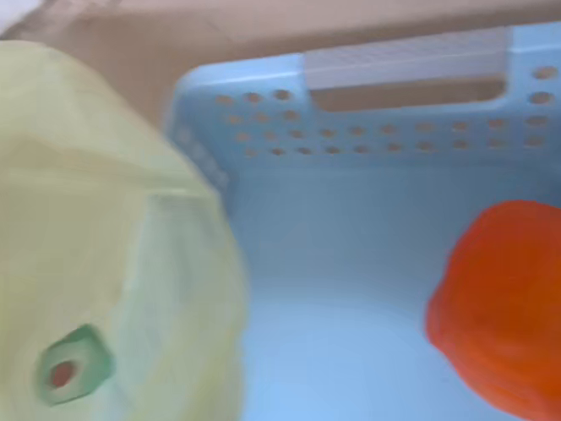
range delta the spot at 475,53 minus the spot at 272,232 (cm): -8.2
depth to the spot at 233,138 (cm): 31.6
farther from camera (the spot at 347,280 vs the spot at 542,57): spot at 347,280
